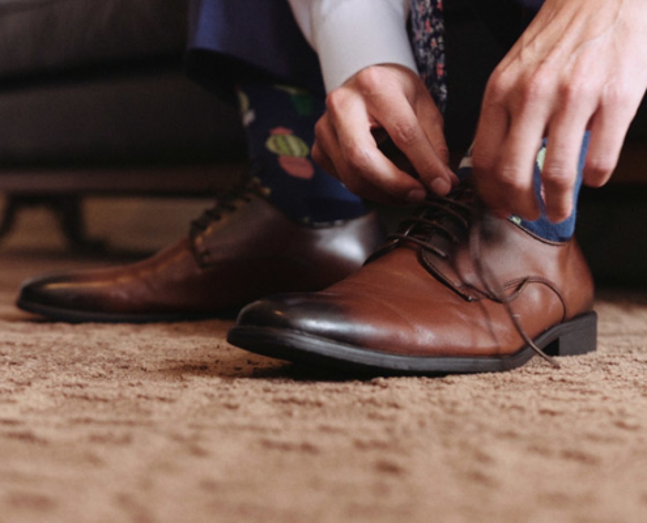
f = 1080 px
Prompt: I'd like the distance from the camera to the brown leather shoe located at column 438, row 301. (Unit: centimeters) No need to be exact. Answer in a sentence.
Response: I'd say 80 centimeters.

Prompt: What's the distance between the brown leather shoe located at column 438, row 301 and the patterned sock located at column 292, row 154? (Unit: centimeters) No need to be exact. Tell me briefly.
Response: 34 centimeters

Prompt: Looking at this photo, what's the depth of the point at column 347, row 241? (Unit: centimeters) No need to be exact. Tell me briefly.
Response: Maybe 109 centimeters.

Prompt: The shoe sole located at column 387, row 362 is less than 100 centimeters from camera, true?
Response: yes

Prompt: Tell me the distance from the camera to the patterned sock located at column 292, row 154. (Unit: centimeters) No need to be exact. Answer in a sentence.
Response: It's about 109 centimeters away.

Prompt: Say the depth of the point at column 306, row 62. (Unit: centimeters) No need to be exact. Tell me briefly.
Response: Maybe 109 centimeters.

